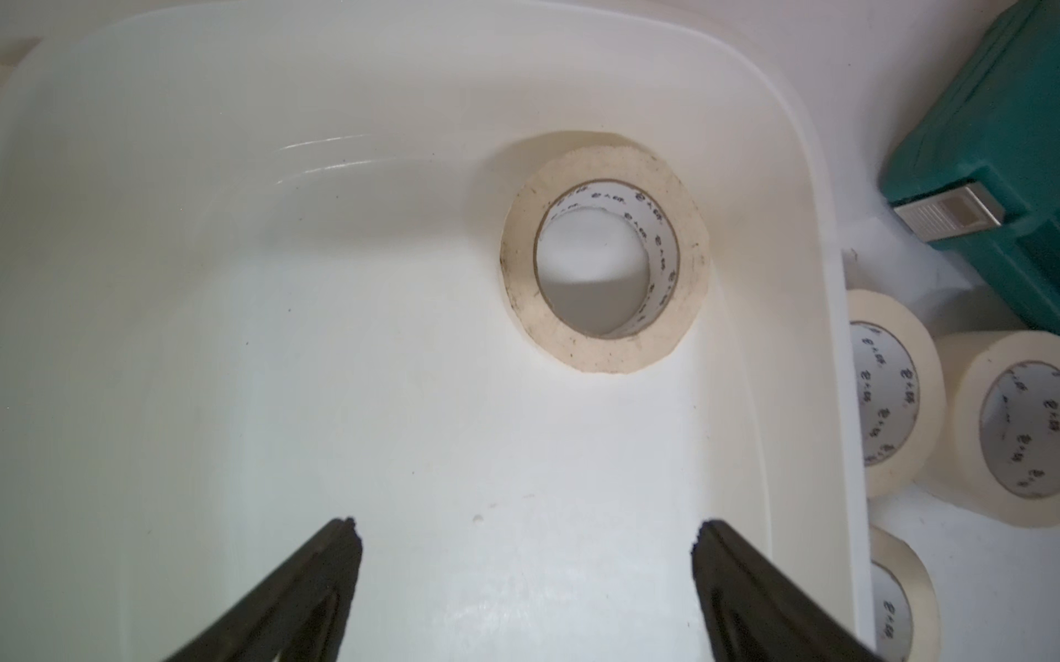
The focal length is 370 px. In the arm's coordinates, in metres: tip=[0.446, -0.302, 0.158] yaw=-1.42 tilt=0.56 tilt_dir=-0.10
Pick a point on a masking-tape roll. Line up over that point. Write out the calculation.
Masking-tape roll: pixel (616, 180)
Where the gripper would land: (495, 434)
Gap right in the image ≈ 0.062 m
Gap up in the image ≈ 0.133 m
Image right, in the arm's axes = (cos(yaw), sin(yaw)) = (cos(-1.42), sin(-1.42)) = (0.150, -0.989)
Image up, in the arm's axes = (-sin(yaw), cos(yaw)) = (0.989, 0.150)
Move = gap right × image right + gap up × image up = 0.062 × (0.150, -0.989) + 0.133 × (0.989, 0.150) = (0.141, -0.041) m
Goal = tip + move = (0.446, -0.302) + (0.141, -0.041) = (0.587, -0.343) m
Distance to move = √(0.141² + (-0.041)²) = 0.147 m
Lined up before the move (within 0.02 m)? 0.147 ≥ 0.02, so no
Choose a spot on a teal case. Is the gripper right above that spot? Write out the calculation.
Teal case: pixel (955, 155)
Where the gripper would land: (495, 434)
Gap right in the image ≈ 0.269 m
Gap up in the image ≈ 0.154 m
Image right, in the arm's axes = (cos(yaw), sin(yaw)) = (cos(-1.42), sin(-1.42)) = (0.150, -0.989)
Image up, in the arm's axes = (-sin(yaw), cos(yaw)) = (0.989, 0.150)
Move = gap right × image right + gap up × image up = 0.269 × (0.150, -0.989) + 0.154 × (0.989, 0.150) = (0.193, -0.243) m
Goal = tip + move = (0.446, -0.302) + (0.193, -0.243) = (0.639, -0.545) m
Distance to move = √(0.193² + (-0.243)²) = 0.310 m
Lined up (within 0.02 m)? 0.310 ≥ 0.02, so no
